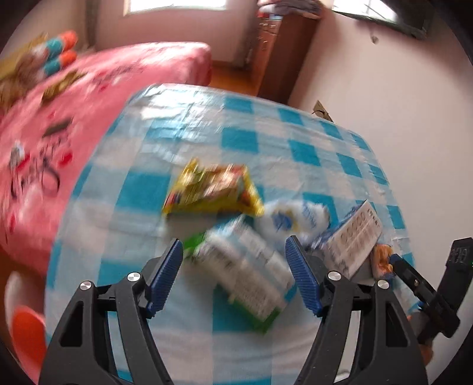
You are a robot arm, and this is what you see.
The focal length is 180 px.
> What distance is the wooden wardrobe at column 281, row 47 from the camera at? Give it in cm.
108.0
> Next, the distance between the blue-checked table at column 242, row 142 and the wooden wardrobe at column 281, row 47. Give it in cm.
141.5
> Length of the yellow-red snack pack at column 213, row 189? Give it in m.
0.089
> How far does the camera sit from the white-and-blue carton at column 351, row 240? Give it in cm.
16.9
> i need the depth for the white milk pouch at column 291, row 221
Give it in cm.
18.4
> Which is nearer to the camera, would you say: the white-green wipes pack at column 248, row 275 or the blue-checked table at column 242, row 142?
white-green wipes pack
